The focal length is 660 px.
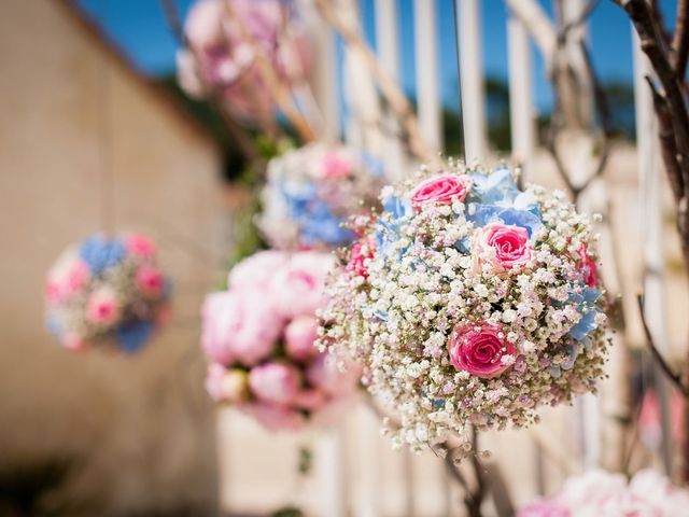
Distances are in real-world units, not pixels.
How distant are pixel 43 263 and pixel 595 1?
1.67 meters

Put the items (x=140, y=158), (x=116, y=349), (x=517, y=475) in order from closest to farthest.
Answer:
(x=116, y=349) → (x=140, y=158) → (x=517, y=475)

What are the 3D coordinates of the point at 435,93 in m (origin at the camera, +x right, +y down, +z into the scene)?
(0.22, -0.40, 1.60)

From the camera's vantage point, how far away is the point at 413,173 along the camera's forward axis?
27.2 inches

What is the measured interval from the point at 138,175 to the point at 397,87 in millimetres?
1196

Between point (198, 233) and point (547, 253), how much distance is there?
202 centimetres

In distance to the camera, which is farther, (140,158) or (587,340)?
(140,158)

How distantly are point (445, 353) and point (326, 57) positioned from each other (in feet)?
4.58

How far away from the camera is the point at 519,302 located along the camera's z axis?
0.57m

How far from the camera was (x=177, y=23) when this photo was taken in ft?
4.36

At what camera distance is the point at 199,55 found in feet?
5.51

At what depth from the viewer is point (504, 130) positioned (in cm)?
670

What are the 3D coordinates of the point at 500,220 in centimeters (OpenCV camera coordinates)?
(14, -3, 60)

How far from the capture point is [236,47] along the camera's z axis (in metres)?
1.67

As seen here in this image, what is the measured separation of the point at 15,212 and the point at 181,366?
74 centimetres

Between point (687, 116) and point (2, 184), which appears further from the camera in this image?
point (2, 184)

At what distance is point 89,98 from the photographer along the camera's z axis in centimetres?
209

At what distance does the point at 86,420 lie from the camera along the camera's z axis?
2.06 metres

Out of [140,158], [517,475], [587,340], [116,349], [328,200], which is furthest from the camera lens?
[517,475]

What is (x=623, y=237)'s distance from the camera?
214 cm

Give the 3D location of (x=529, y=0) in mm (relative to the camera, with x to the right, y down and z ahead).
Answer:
(346, -483, 1245)

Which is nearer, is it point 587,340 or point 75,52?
point 587,340

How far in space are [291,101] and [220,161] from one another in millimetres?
1069
